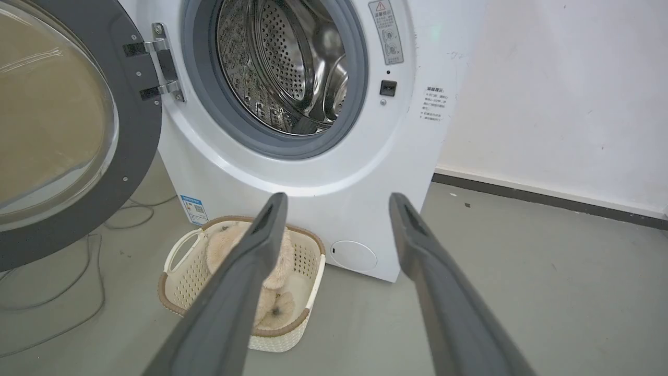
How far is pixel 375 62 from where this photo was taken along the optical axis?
1.203 ft

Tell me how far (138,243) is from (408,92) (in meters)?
0.83

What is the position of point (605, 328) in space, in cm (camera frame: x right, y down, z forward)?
(65.8, 34.0, 57.0)

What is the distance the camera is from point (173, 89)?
0.49m

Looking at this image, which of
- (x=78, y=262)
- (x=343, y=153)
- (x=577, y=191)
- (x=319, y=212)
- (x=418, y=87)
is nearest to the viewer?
(x=418, y=87)

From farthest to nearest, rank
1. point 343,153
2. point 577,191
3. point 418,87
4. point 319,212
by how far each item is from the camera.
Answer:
1. point 577,191
2. point 319,212
3. point 343,153
4. point 418,87

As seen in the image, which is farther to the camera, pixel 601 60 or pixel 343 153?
pixel 601 60

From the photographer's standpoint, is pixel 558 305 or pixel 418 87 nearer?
pixel 418 87

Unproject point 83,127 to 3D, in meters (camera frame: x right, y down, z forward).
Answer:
(-0.396, -0.096, 0.386)

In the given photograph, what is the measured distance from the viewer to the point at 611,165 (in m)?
0.76

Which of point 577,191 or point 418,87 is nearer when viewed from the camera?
point 418,87

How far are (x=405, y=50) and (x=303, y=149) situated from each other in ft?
0.80

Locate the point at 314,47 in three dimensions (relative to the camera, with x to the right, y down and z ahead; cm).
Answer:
(-5.2, -40.9, 73.4)

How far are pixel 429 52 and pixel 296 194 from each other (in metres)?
0.36

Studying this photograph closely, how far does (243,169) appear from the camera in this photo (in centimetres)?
57.2

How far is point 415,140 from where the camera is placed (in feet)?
1.30

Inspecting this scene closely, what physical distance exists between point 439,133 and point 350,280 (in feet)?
1.45

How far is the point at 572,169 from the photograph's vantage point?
2.641ft

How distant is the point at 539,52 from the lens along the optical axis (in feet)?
2.16

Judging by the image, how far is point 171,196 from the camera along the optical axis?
35.69 inches

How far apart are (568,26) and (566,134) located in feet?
1.03

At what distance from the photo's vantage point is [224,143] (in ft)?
1.80

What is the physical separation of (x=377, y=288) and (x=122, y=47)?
707mm
